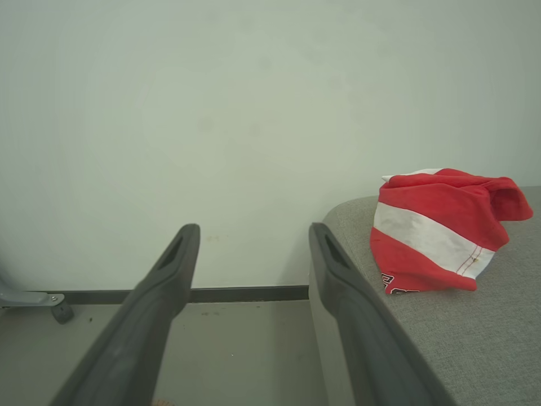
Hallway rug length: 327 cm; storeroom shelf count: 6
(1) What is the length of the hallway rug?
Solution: 327 cm
(2) At what distance from the camera does the jersey seen at (438, 231) appear (cm)? Use a full sentence.
Solution: The jersey seen at (438, 231) appears at a camera distance of 28.4 centimetres.
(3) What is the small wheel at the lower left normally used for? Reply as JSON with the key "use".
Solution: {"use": "letting furniture roll across the floor"}
(4) What depth would a depth sensor at the camera report for the spot at pixel (519, 149) (cm)? Use a full sentence.
Solution: By my estimate, the spot at pixel (519, 149) is 53.0 centimetres from the camera.
(5) So how far away from us is the seat seen at (524, 332) in this picture (cm)? Use a full sentence.
Solution: The seat seen at (524, 332) has a depth from the camera of 22.9 centimetres.
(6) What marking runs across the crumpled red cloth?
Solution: A wide white stripe
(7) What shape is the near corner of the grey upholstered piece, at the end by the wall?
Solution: Rounded
(8) How far is the spot at pixel (324, 47) from me, looking through this camera (cm)? Use a full sentence.
Solution: Along the camera's viewing axis, the spot at pixel (324, 47) is 48.2 centimetres out.
